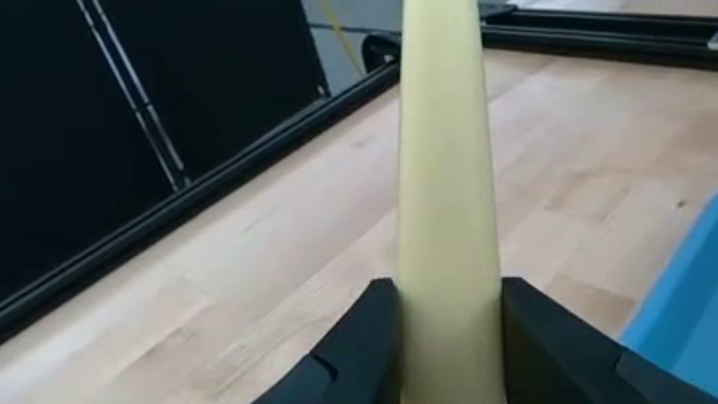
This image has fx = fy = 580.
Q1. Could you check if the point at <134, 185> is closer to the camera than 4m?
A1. Yes

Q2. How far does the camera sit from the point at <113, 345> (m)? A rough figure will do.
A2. 0.40m

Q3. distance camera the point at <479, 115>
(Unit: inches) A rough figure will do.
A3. 4in

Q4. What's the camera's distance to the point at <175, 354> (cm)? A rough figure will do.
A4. 37cm

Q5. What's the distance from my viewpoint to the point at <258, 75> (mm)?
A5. 2504mm

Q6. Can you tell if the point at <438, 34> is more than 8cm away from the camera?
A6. Yes

